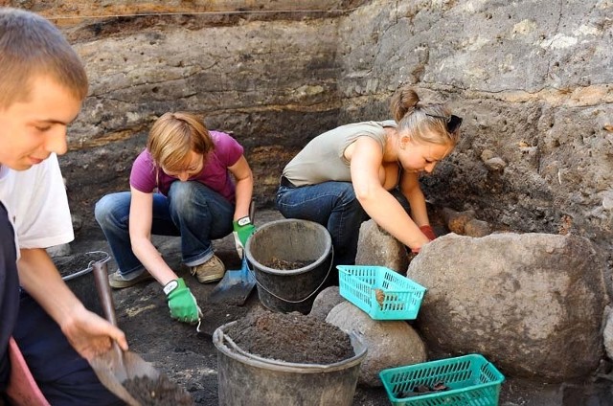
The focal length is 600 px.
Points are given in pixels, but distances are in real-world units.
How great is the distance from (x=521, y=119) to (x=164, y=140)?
1.52 metres

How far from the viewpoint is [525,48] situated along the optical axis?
7.98 feet

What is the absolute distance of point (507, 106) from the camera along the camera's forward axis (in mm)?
2545

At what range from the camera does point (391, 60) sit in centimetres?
341

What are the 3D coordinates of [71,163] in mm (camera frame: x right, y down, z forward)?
(-1398, -236, 3545)

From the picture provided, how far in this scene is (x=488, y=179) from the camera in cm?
269

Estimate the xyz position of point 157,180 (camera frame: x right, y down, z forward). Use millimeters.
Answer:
(-718, -108, 2873)

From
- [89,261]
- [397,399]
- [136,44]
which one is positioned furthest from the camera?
[136,44]

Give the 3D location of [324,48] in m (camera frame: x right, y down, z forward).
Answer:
(0.12, -1.06, 4.07)

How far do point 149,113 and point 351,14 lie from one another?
4.79 ft

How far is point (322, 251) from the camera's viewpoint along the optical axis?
2.86 meters

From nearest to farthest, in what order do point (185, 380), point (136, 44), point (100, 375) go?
point (100, 375), point (185, 380), point (136, 44)

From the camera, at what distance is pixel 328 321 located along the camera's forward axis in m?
2.26

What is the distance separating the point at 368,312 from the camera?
2084 millimetres

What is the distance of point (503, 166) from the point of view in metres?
2.60

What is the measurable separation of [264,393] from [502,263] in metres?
0.93

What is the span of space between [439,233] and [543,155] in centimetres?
69

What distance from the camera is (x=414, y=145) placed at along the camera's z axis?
8.36 feet

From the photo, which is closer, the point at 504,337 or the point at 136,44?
the point at 504,337

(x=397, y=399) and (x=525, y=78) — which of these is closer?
(x=397, y=399)

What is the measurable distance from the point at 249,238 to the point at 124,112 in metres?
1.38

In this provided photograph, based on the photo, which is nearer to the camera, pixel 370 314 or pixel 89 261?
pixel 370 314

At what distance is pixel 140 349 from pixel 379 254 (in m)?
1.07
